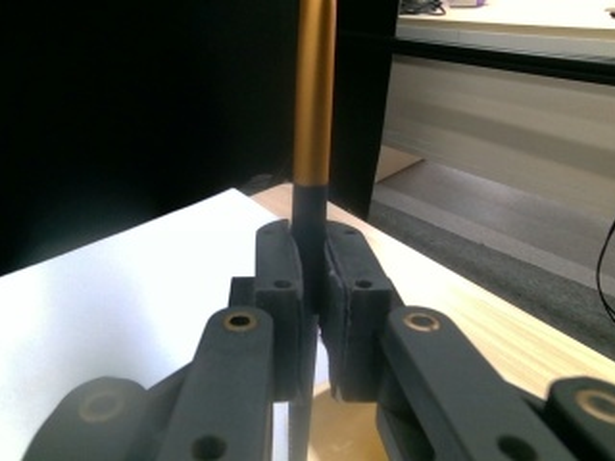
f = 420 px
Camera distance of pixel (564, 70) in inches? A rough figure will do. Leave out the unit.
33
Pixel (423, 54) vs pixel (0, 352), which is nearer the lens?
pixel (0, 352)
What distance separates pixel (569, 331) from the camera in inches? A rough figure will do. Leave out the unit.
48
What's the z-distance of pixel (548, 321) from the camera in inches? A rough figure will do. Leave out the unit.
49
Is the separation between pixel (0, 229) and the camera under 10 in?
no
